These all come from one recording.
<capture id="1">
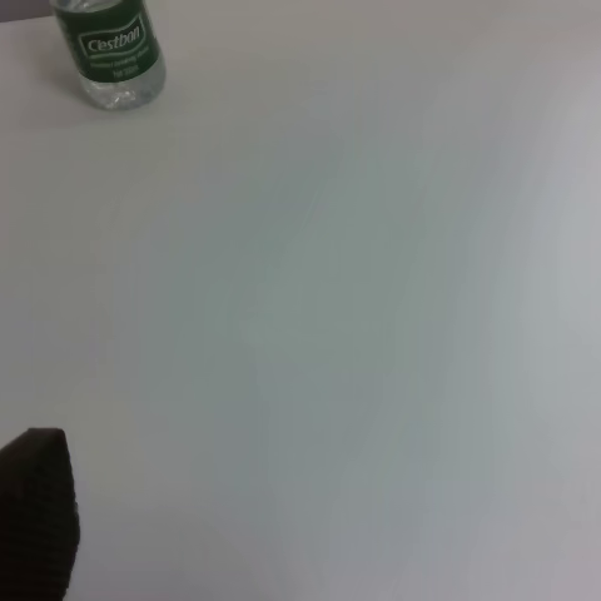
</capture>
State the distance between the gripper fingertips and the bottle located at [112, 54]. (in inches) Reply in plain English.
The gap between the jaw tips and the bottle located at [112, 54] is about 15.6 inches.
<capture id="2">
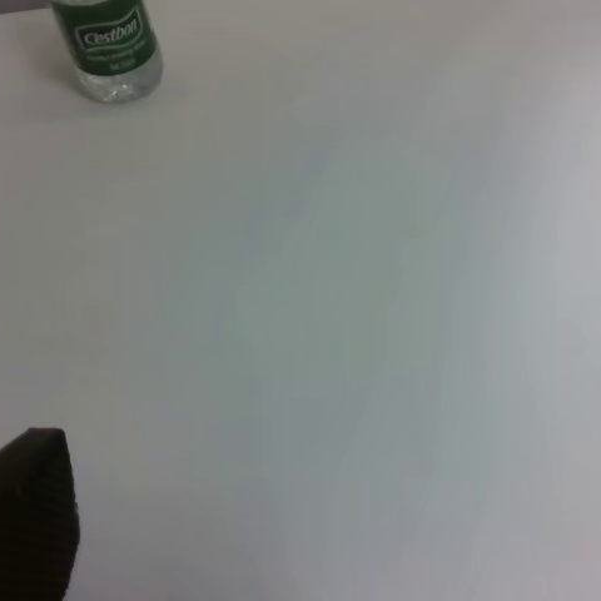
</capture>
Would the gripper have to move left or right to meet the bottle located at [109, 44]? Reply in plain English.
In this image, the bottle located at [109, 44] sits on the gripper's left.
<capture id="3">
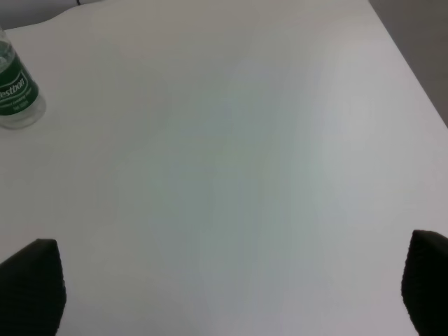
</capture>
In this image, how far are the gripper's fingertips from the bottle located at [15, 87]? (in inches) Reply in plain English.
The bottle located at [15, 87] is located 13.1 inches from the end effector's fingertips.
